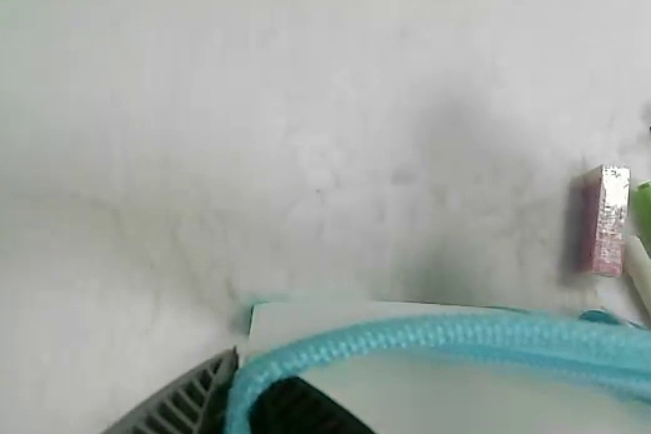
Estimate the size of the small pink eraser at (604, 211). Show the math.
Real size ≈ 5.9 cm
Opposite edges: (603, 275), (605, 165)
Size in pixels = √((605 - 603)² + (275 - 165)²) = 110 px
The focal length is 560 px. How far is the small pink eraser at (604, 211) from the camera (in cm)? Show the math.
Depth = focal length · real size / size in pixels = 560 · 5.9 / 110 = 30.0 cm
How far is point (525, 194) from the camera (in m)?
0.304
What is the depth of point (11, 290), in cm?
29.3
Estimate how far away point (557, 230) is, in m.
0.303
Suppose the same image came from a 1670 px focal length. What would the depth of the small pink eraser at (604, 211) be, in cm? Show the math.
Depth = focal length · real size / size in pixels = 1670 · 5.9 / 110 = 89.6 cm
